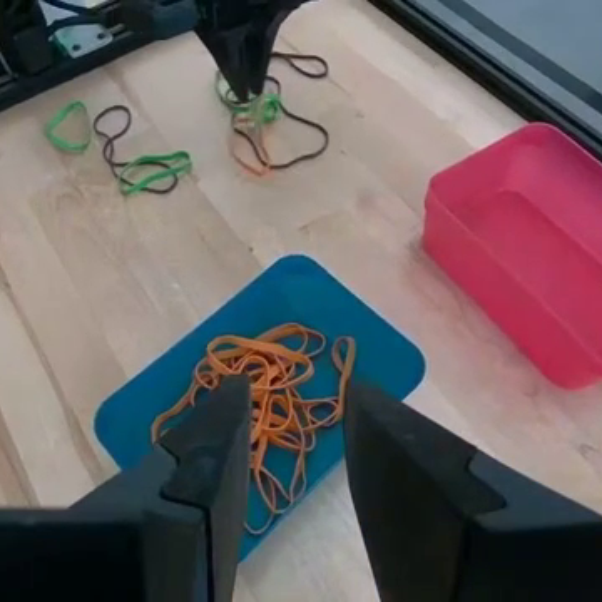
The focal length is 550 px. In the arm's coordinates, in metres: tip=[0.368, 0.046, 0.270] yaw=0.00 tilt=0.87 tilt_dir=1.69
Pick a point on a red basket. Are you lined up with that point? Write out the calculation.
Red basket: pixel (591, 276)
Where the gripper would land if lowered straight down: (325, 539)
Gap right in the image ≈ 0.223 m
Gap up in the image ≈ 0.192 m
Image right, in the arm's axes = (cos(yaw), sin(yaw)) = (cos(0.00), sin(0.00)) = (1.000, 0.000)
Image up, in the arm's axes = (-sin(yaw), cos(yaw)) = (0.000, 1.000)
Move = gap right × image right + gap up × image up = 0.223 × (1.000, 0.000) + 0.192 × (0.000, 1.000) = (0.223, 0.192) m
Target = tip + move = (0.368, 0.046) + (0.223, 0.192) = (0.591, 0.238) m
Distance to move = √(0.223² + 0.192²) = 0.294 m
Lined up (within 0.02 m)? 0.294 ≥ 0.02, so no
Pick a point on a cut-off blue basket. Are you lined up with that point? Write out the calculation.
Cut-off blue basket: pixel (293, 293)
Where the gripper would land if lowered straight down: (325, 539)
Gap right in the image ≈ -0.013 m
Gap up in the image ≈ 0.167 m
Image right, in the arm's axes = (cos(yaw), sin(yaw)) = (cos(0.00), sin(0.00)) = (1.000, 0.000)
Image up, in the arm's axes = (-sin(yaw), cos(yaw)) = (0.000, 1.000)
Move = gap right × image right + gap up × image up = -0.013 × (1.000, 0.000) + 0.167 × (0.000, 1.000) = (-0.013, 0.167) m
Target = tip + move = (0.368, 0.046) + (-0.013, 0.167) = (0.355, 0.213) m
Distance to move = √((-0.013)² + 0.167²) = 0.168 m
Lined up (within 0.02 m)? 0.168 ≥ 0.02, so no
